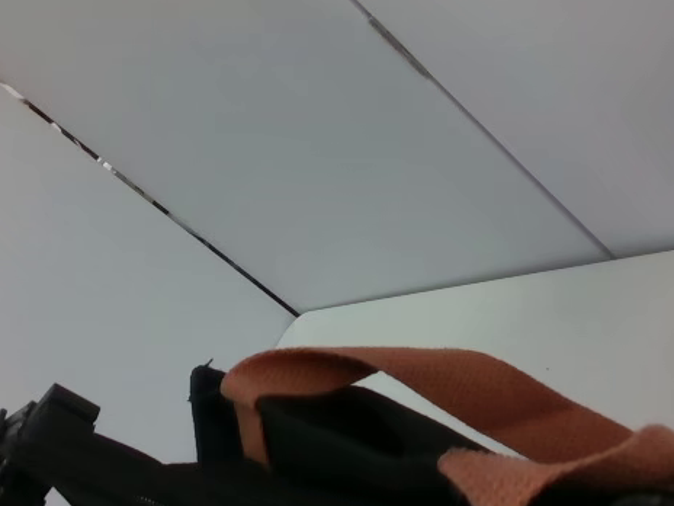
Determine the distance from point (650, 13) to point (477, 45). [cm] Approximately 10 cm
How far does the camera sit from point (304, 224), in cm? Approximately 75 cm
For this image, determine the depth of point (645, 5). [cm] Approximately 40 cm
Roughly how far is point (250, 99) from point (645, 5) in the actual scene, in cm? Approximately 31 cm
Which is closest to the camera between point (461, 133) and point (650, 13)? Point (650, 13)
